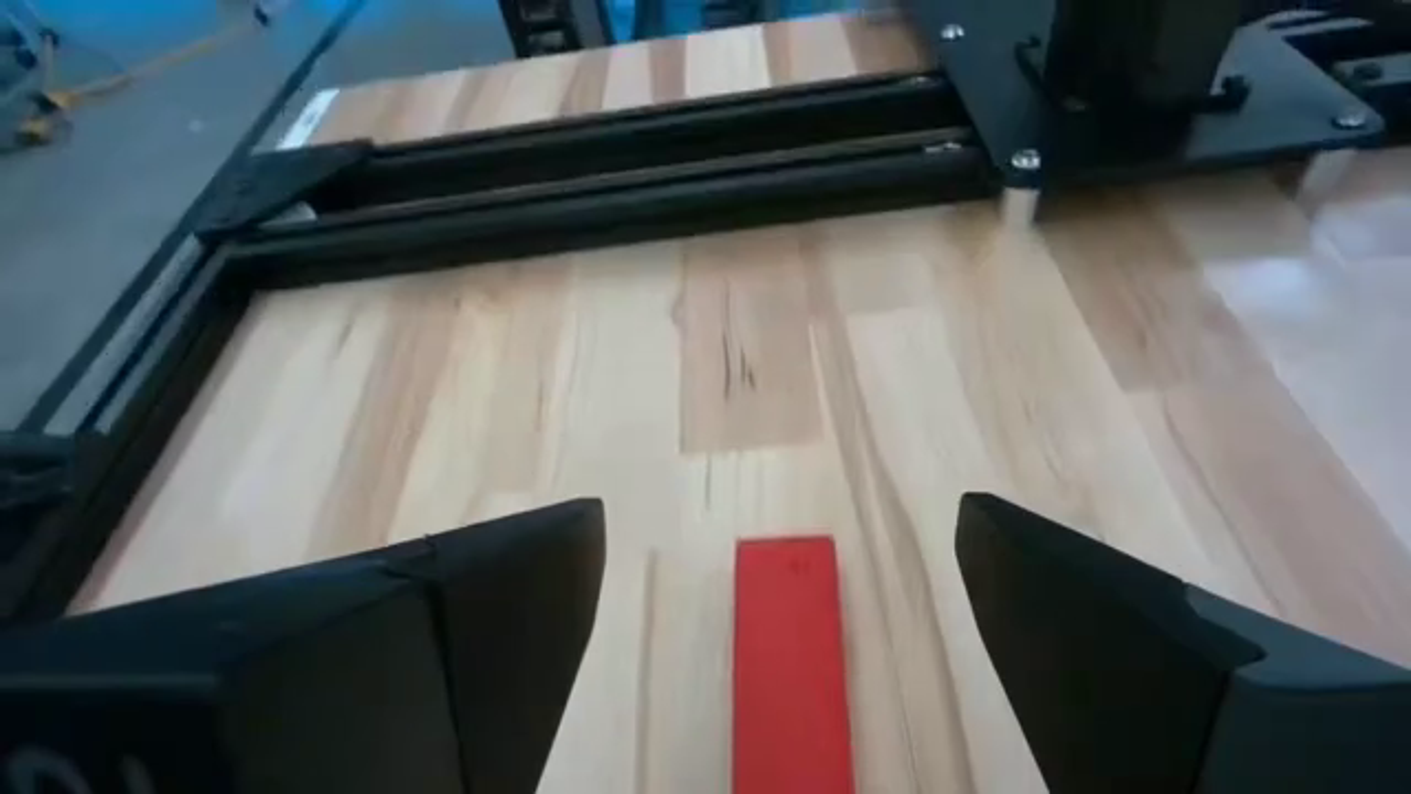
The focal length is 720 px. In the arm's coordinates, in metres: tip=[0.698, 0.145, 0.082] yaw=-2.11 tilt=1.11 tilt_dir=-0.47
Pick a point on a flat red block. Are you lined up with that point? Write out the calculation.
Flat red block: at (788, 660)
Going straight down, the gripper lands at: (803, 687)
Offset right in the image ≈ -0.002 m
Offset up in the image ≈ 0.006 m
Image right, in the arm's axes = (cos(yaw), sin(yaw)) = (cos(-2.11), sin(-2.11)) = (-0.513, -0.858)
Image up, in the arm's axes = (-sin(yaw), cos(yaw)) = (0.858, -0.513)
Move = offset right × image right + offset up × image up = -0.002 × (-0.513, -0.858) + 0.006 × (0.858, -0.513) = (0.006, -0.001) m
Target = tip + move = (0.698, 0.145) + (0.006, -0.001) = (0.704, 0.144) m
Length of the move = √(0.006² + (-0.001)²) = 0.006 m
Lined up (within 0.02 m)? 0.006 < 0.02, so yes
